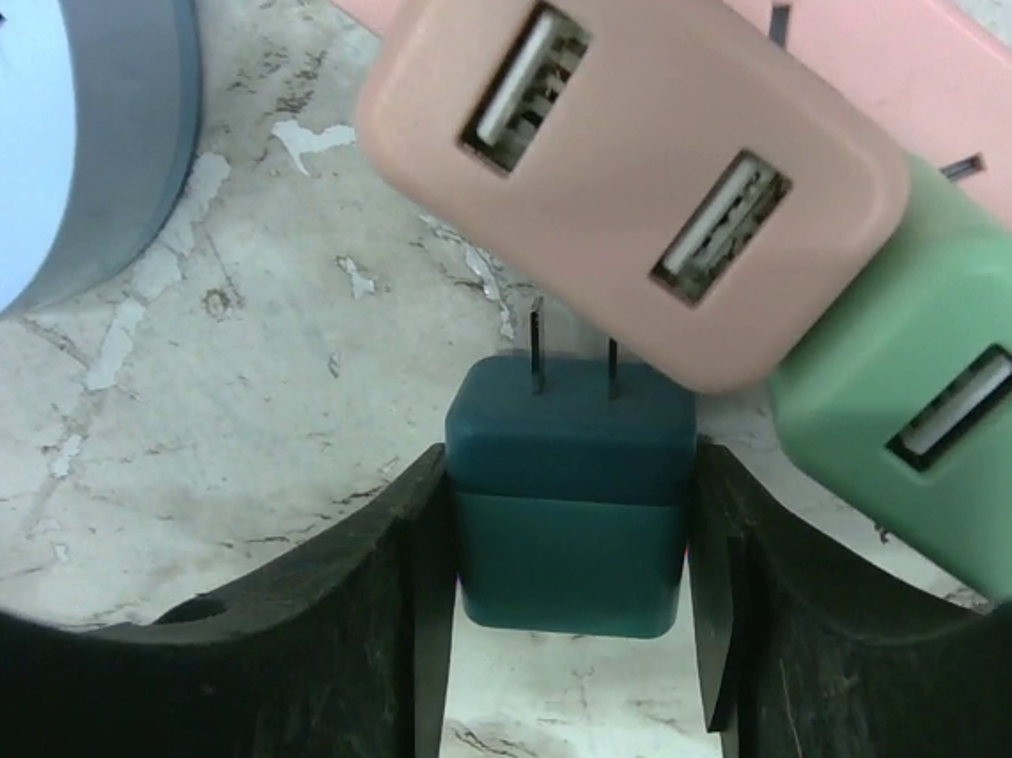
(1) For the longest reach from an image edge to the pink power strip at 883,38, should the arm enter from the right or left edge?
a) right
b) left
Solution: b
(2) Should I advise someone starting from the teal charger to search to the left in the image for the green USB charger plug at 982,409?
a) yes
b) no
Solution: b
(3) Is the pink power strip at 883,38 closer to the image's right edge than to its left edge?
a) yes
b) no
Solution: a
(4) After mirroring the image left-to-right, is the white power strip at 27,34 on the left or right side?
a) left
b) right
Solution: b
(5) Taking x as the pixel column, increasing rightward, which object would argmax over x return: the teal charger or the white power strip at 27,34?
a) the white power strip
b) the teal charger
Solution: b
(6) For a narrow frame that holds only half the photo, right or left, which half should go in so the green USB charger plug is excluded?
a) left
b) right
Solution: a
